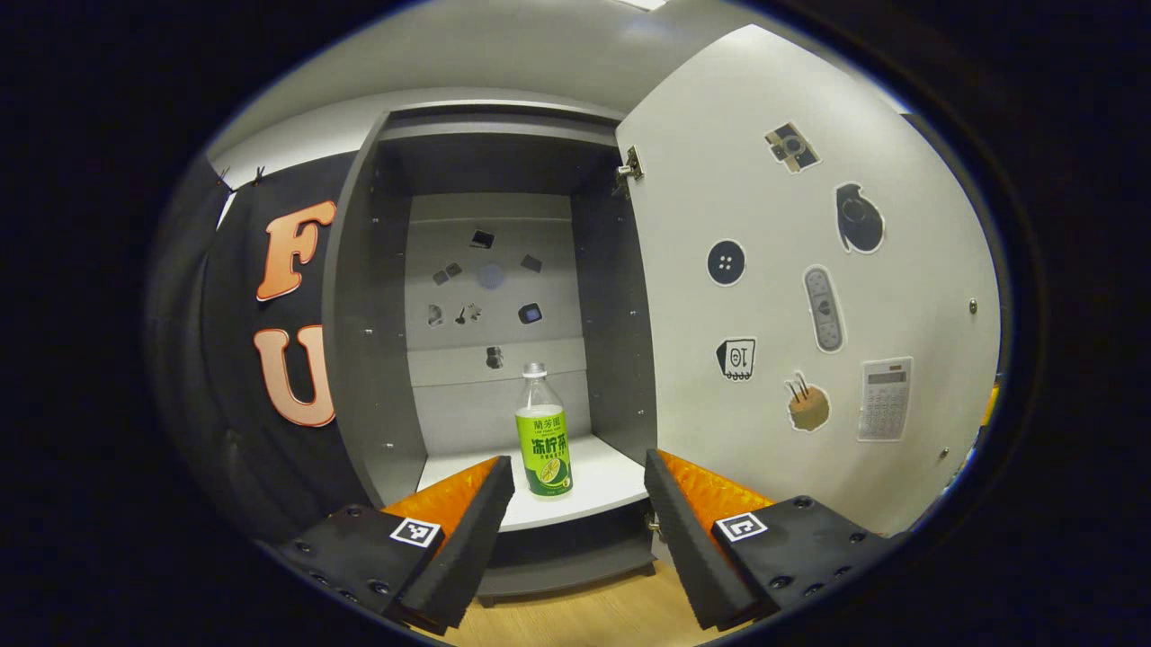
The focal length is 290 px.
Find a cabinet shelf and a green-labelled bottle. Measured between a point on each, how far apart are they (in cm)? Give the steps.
Cabinet shelf: pixel (603, 481), depth ~ 36.0 cm
Green-labelled bottle: pixel (542, 432), depth ~ 31.4 cm
Gap across the image ~ 14.0 cm
Depth gap = 36.0 - 31.4 = 4.6 cm
Total distance = sqrt(gap across the image**2 + depth gap**2) = sqrt(14.0**2 + 4.6**2) = 14.7 cm
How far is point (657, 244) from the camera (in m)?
0.316
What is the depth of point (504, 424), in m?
0.541
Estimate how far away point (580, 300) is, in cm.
60.3
